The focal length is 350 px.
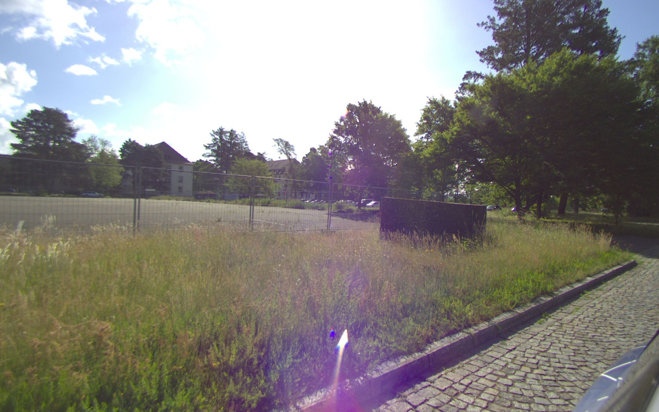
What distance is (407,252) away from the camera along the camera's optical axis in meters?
6.28

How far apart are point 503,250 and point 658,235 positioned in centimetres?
1842

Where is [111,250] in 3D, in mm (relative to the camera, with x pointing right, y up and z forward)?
(-3441, -666, 5577)

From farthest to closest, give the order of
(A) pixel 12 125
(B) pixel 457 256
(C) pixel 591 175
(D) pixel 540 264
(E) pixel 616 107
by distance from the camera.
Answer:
(A) pixel 12 125, (C) pixel 591 175, (E) pixel 616 107, (D) pixel 540 264, (B) pixel 457 256

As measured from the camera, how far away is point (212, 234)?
25.2ft

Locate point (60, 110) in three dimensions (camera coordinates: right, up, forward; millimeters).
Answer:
(-59731, 20411, 78084)

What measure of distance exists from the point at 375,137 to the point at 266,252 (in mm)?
29015

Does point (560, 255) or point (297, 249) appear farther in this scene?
point (560, 255)

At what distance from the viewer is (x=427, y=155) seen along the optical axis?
1044 inches

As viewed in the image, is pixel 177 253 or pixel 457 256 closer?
pixel 177 253

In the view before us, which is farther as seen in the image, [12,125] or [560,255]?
[12,125]

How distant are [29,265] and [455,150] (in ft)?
85.6

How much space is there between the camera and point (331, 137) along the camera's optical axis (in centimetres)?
3851

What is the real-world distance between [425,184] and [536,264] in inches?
984

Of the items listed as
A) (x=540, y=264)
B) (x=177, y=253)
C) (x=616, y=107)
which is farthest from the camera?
(x=616, y=107)

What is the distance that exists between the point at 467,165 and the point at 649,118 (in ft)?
36.1

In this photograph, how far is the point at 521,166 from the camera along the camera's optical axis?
22.1 m

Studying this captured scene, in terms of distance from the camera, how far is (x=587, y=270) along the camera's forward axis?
7.58 metres

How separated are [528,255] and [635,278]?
254 centimetres

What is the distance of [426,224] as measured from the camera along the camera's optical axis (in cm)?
820

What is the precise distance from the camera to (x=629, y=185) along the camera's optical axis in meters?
23.6

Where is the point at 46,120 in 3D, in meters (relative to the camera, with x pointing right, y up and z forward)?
(-61.09, 17.82, 75.92)

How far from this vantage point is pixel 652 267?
928 cm
